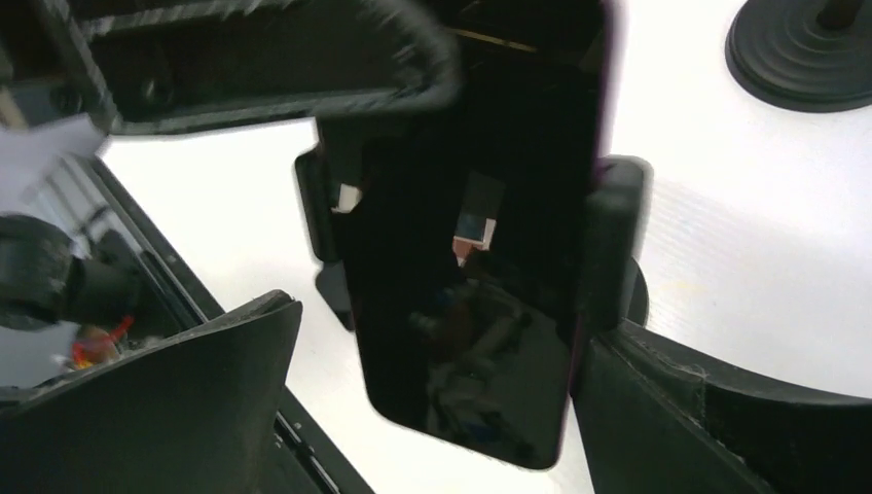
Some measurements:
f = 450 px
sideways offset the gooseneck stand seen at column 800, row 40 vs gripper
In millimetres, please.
249 to the right
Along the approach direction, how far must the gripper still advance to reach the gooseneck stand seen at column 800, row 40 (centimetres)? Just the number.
21.3
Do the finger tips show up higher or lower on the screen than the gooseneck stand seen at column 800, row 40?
lower
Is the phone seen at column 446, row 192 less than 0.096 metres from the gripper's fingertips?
yep
